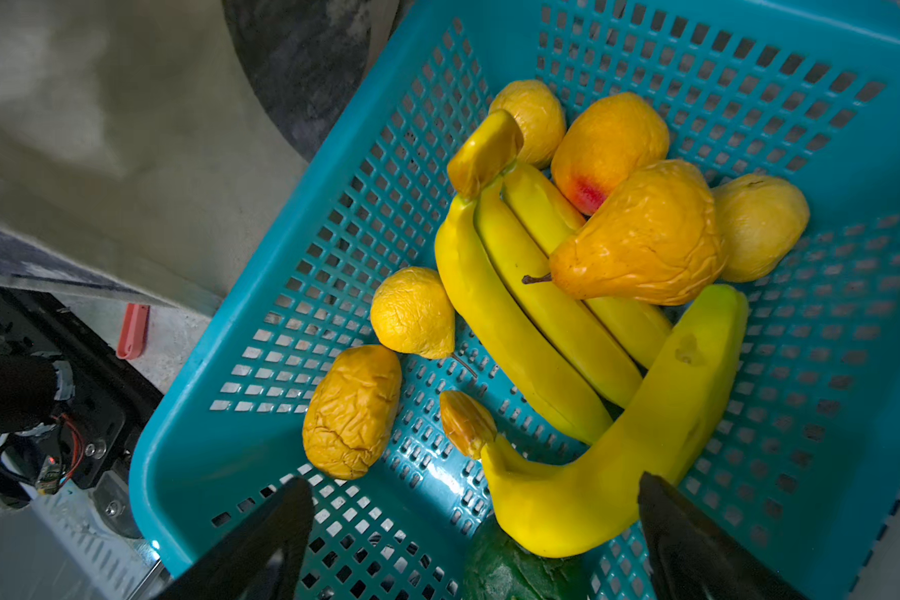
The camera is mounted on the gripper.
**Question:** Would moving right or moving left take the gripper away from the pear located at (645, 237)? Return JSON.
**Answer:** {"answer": "left"}

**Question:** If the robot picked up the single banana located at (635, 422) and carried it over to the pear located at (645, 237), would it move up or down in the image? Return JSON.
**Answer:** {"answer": "up"}

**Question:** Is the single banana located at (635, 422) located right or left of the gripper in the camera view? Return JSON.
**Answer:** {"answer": "right"}

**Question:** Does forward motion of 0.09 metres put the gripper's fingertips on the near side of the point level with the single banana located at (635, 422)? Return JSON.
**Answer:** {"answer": false}

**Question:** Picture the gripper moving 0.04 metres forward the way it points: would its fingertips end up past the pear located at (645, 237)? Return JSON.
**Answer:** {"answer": false}

